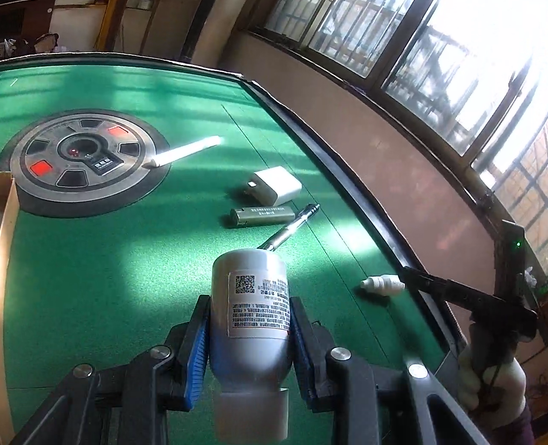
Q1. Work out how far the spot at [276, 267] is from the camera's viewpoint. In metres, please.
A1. 0.11

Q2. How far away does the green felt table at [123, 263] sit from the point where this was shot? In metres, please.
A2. 0.19

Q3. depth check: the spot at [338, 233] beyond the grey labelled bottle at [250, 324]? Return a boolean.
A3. true

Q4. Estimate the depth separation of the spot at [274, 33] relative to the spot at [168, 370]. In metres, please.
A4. 1.57

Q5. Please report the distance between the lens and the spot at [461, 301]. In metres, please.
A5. 0.19

